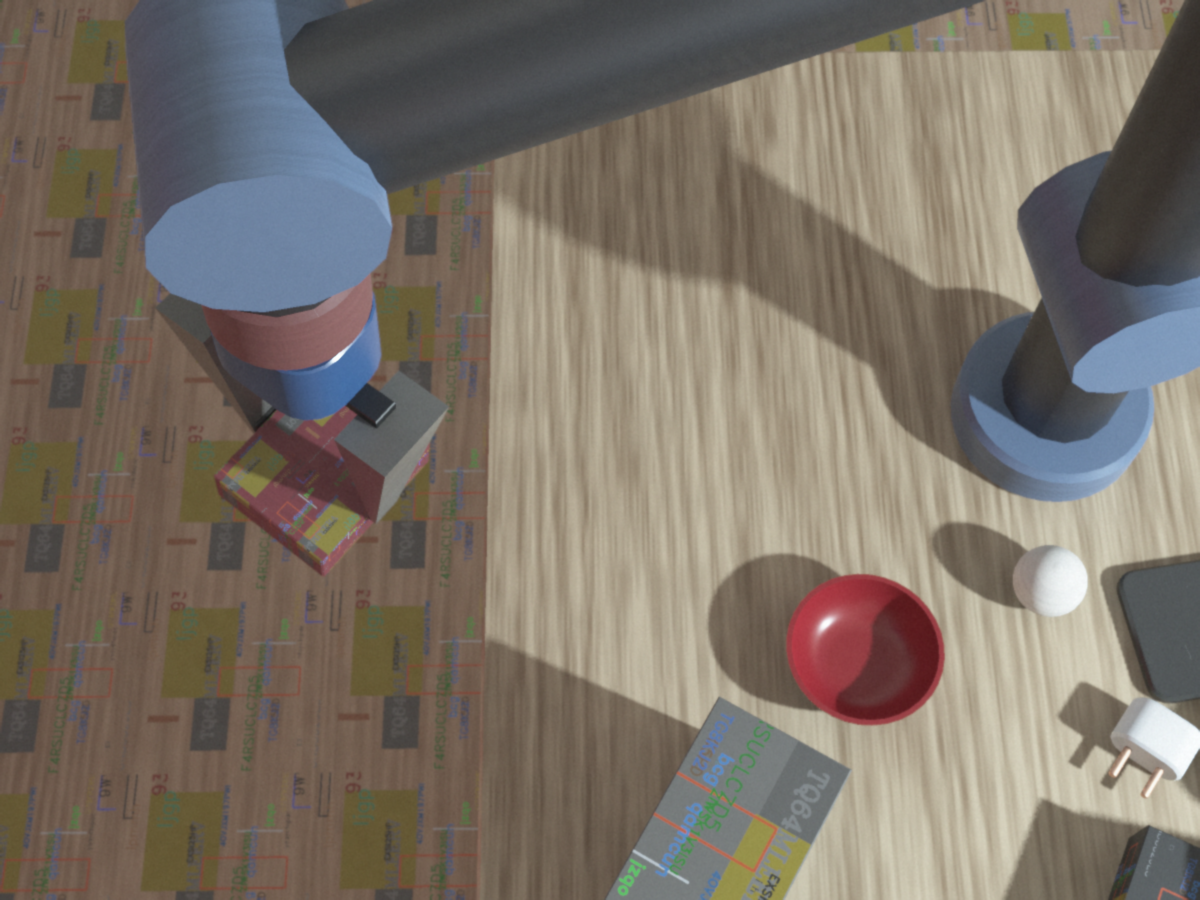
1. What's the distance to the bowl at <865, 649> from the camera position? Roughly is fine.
about 36 in
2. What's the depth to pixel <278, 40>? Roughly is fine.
about 22 in
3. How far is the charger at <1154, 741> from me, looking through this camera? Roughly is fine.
about 34 in
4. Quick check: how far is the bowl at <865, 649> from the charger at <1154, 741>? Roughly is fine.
about 6 in
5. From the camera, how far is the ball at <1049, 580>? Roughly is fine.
about 35 in
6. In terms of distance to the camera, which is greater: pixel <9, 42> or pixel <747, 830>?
pixel <9, 42>
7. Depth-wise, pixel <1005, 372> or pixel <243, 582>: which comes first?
pixel <1005, 372>
